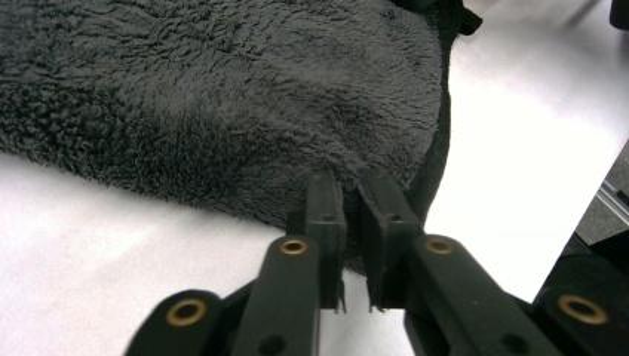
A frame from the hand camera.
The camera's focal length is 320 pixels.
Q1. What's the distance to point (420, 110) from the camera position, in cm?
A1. I'd say 11.6 cm.

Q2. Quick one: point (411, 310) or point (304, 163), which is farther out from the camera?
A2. It would be point (304, 163).

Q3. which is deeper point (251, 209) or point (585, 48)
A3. I'd go with point (585, 48).

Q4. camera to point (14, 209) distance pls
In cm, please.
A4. Its depth is about 9.5 cm.

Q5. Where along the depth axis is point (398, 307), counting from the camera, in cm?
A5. Looks like 7.7 cm.

